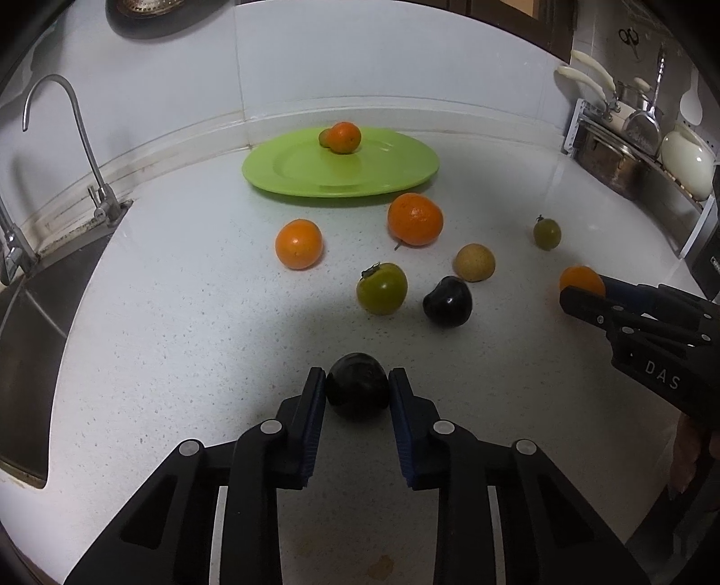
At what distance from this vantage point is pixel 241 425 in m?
0.116

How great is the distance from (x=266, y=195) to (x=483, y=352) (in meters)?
0.234

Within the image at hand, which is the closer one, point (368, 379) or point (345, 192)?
point (368, 379)

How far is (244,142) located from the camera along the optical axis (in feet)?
1.127

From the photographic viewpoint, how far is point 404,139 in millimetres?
311

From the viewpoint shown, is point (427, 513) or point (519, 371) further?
point (519, 371)

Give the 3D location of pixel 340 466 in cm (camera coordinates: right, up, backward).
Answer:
(-0.7, -7.1, -10.7)

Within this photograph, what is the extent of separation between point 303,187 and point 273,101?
235 mm

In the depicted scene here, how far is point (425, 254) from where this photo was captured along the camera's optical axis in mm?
193

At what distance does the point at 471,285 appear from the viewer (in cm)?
17.5

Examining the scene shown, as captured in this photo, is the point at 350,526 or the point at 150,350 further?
the point at 150,350

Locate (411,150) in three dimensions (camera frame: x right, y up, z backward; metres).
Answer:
(0.067, 0.188, -0.294)

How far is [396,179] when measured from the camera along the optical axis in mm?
242

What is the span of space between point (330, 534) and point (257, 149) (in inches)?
14.52

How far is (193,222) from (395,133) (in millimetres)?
278

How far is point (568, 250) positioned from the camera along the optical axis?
20.9cm

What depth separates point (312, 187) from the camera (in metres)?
0.229
